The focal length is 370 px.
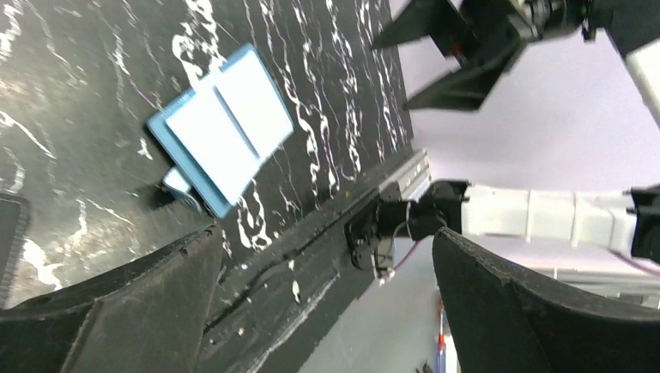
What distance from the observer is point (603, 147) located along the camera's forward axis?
668 mm

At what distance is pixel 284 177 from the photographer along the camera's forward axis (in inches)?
16.87

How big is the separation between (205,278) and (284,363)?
1.057 ft

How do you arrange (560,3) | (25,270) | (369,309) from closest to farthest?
(25,270) → (560,3) → (369,309)

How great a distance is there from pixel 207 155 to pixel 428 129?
596 millimetres

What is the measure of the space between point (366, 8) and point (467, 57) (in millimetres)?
306

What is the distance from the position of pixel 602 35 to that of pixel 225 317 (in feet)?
2.353

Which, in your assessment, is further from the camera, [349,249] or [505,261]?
[349,249]

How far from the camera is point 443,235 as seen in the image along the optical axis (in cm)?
13.4

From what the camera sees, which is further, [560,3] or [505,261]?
[560,3]

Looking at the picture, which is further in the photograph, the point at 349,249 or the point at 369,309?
the point at 369,309

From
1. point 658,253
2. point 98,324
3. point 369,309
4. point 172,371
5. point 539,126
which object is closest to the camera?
point 98,324

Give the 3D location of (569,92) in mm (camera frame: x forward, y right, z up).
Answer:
(662, 432, 170)

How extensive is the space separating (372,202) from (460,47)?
0.275 meters

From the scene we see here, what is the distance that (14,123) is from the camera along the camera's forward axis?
0.218 m

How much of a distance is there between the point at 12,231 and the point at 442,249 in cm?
22.6

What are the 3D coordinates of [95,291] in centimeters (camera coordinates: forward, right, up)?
(8.0, -5.1, -2.3)

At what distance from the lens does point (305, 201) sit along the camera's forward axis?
0.461 meters

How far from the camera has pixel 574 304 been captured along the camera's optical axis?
2.75 inches

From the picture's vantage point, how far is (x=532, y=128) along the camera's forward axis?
2.342 ft

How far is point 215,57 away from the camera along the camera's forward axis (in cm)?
35.2

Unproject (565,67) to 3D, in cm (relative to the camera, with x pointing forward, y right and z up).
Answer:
(65.1, 41.8, 21.2)

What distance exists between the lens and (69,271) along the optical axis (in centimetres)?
23.9
